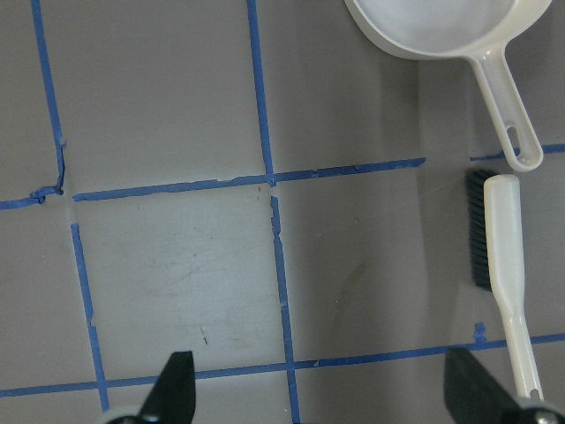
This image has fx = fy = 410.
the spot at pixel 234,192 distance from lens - 19.2 inches.
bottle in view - N.
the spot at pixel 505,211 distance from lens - 17.6 inches.
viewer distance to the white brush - 17.5 inches.
